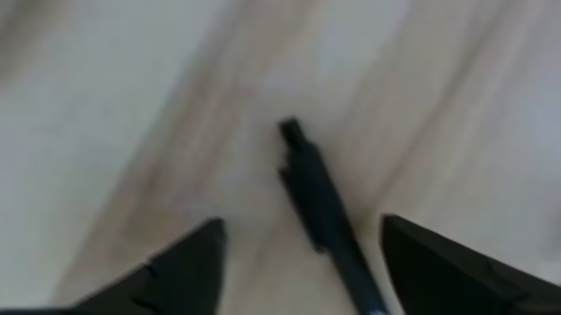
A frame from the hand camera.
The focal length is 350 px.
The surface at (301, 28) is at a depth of 10.6 centimetres.
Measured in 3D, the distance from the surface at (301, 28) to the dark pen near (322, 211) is 5.6 centimetres.
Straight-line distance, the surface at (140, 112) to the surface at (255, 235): 5.1 centimetres.
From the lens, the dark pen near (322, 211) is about 10.9 centimetres away.
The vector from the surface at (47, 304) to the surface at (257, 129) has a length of 8.4 centimetres.
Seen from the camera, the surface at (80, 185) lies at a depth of 10.1 centimetres.
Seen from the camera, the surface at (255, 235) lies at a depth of 11.1 centimetres.
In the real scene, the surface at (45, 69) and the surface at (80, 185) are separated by 3.4 centimetres, point to point.
